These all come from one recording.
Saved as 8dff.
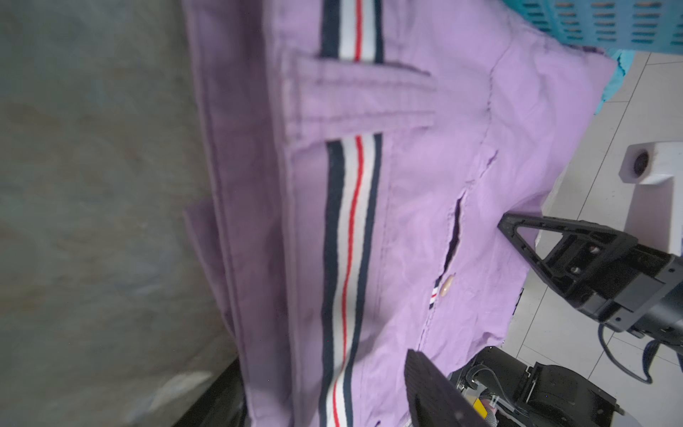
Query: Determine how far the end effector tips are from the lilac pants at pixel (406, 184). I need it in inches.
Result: The lilac pants at pixel (406, 184) is 2.6in away.
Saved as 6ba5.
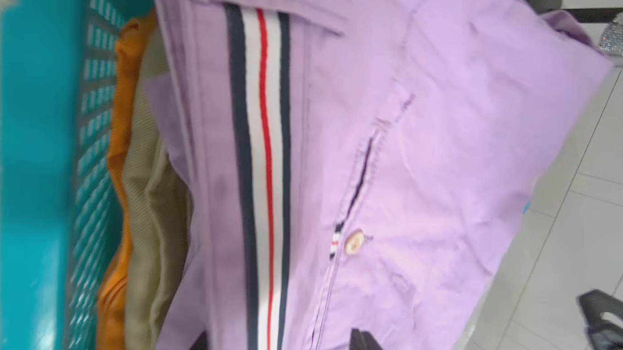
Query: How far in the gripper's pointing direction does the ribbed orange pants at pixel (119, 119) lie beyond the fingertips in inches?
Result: Around 2.7in to go.
